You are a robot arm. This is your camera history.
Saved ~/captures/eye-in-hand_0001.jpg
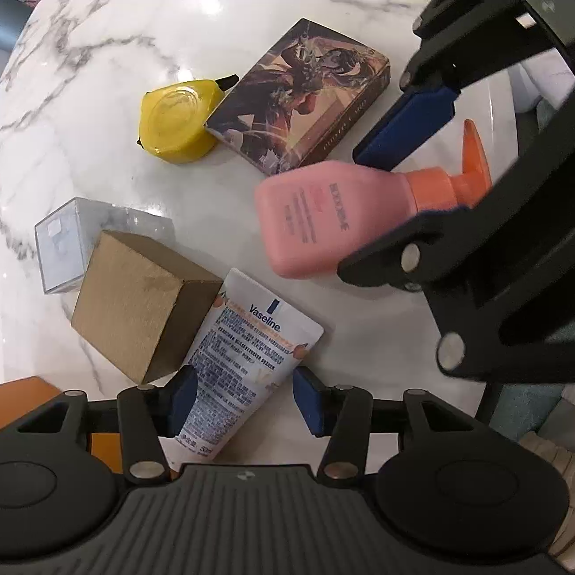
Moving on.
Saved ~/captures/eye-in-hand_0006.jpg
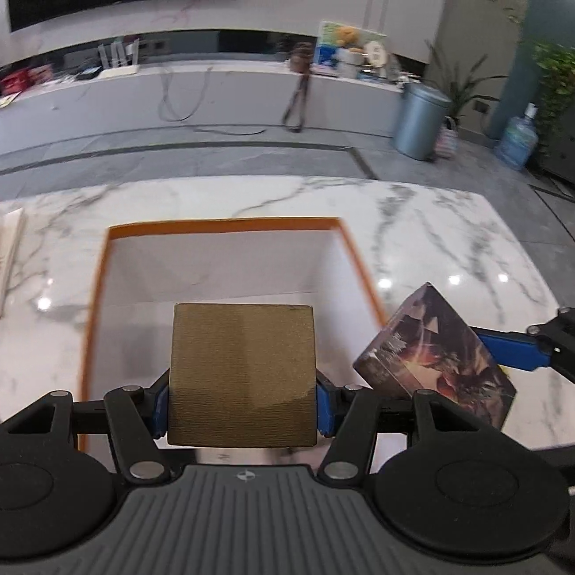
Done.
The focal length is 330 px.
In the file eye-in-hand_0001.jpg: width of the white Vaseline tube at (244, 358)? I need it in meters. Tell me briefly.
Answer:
The white Vaseline tube at (244, 358): about 0.046m.
